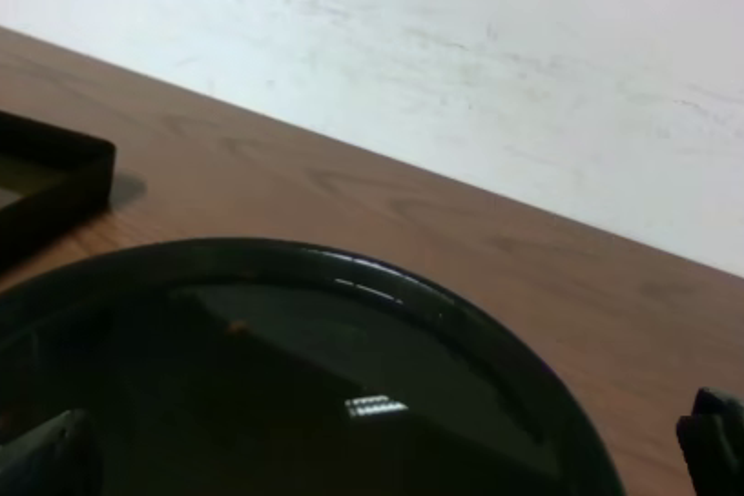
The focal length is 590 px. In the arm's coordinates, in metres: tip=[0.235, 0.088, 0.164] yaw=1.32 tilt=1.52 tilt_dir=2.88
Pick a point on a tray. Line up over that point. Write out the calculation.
Tray: pixel (382, 451)
Spot straight below the gripper: below the image
Offset right in the image ≈ 0.029 m
Offset up in the image ≈ 0.156 m
Image right, in the arm's axes = (cos(yaw), sin(yaw)) = (cos(1.32), sin(1.32)) = (0.248, 0.969)
Image up, in the arm's axes = (-sin(yaw), cos(yaw)) = (-0.969, 0.248)
Move = offset right * image right + offset up * image up = 0.029 * (0.248, 0.969) + 0.156 * (-0.969, 0.248) = (-0.144, 0.067) m
New position = tip + move = (0.235, 0.088) + (-0.144, 0.067) = (0.091, 0.155) m
Length of the move = sqrt((-0.144)^2 + 0.067^2) = 0.159 m
Lined up to begin with (within 0.02 m)? 0.159 >= 0.02, so no
